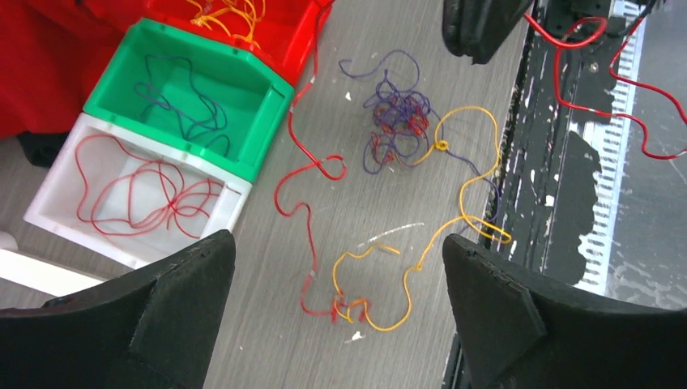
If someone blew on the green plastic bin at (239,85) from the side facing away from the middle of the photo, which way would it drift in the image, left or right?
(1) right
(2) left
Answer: 1
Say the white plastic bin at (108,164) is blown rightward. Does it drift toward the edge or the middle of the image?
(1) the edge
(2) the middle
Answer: 2
